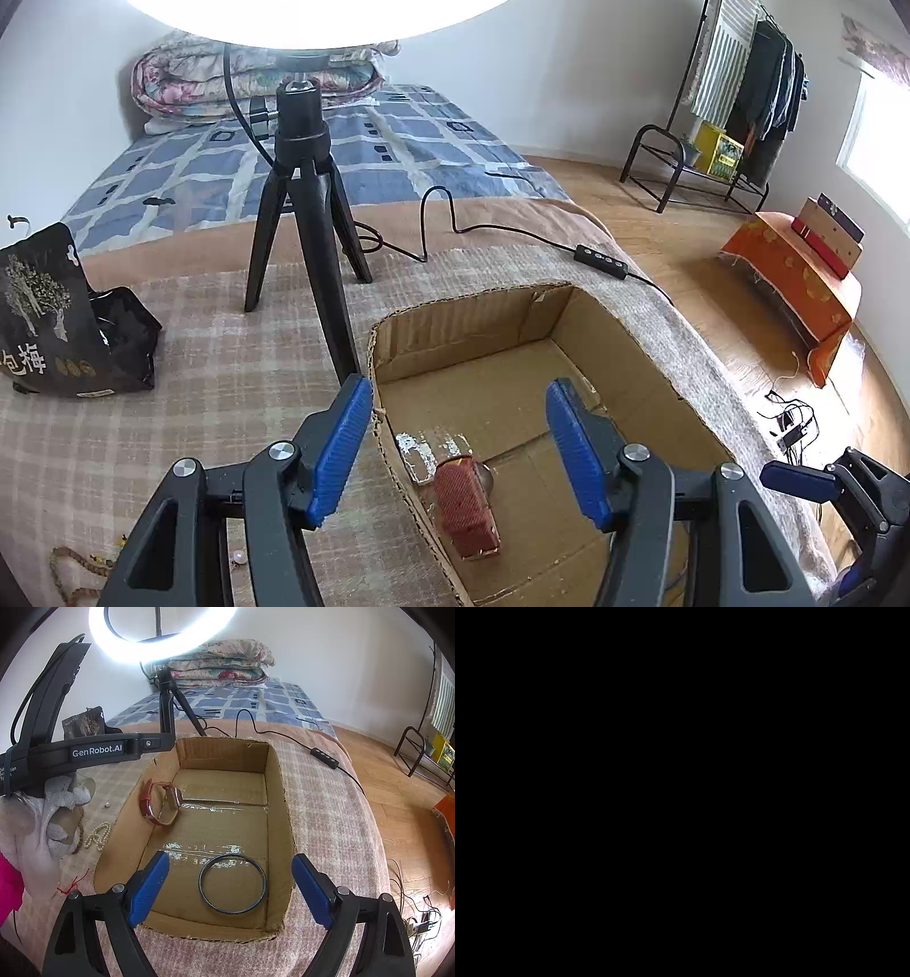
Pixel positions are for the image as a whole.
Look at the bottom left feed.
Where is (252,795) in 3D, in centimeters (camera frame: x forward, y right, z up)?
(26.1, 3.6, 1.4)

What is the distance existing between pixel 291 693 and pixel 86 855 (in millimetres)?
1170

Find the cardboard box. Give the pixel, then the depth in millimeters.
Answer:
(277, 789), 209 millimeters

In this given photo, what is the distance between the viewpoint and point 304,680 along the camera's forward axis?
3.586 ft

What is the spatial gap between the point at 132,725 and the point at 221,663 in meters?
0.67

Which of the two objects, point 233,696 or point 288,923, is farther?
point 233,696

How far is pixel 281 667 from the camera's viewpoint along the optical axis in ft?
3.48

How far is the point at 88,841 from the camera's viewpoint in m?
0.21

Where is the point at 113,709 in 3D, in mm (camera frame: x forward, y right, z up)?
(671, -614, 506)

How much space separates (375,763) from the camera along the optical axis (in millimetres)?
935

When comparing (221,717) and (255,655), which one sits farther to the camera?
(255,655)

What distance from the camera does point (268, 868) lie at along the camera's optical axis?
0.604 ft

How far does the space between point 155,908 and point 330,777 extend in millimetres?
356

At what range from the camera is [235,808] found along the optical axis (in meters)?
0.25

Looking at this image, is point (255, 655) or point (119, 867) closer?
point (119, 867)

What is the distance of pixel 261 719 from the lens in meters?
0.51

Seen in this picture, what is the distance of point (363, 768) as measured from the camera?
0.88 meters

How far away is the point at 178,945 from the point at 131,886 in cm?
12.4
